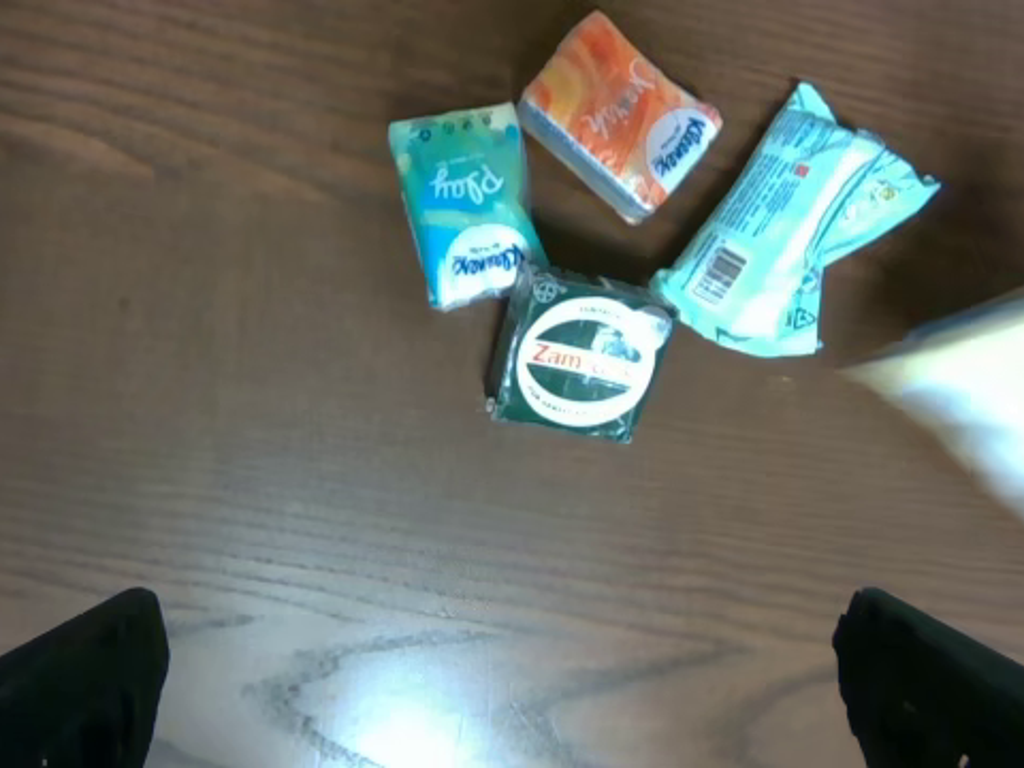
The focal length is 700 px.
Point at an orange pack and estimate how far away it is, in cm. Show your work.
Pixel: (628, 129)
Edge pixels: (548, 60), (685, 176)
Span in the image = √((685 - 548)² + (176 - 60)²) = 180 px
Physical span ≈ 7.4 cm
Depth = focal length × physical span / span in the image = 700 × 7.4 / 180 = 28.8 cm
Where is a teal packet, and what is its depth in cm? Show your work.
Pixel: (826, 190)
Edge pixels: (715, 340), (869, 136)
Span in the image = √((869 - 715)² + (340 - 136)²) = 256 px
Physical span ≈ 10.7 cm
Depth = focal length × physical span / span in the image = 700 × 10.7 / 256 = 29.3 cm
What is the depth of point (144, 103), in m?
0.290
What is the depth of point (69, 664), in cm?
7.9
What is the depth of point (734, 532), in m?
0.324
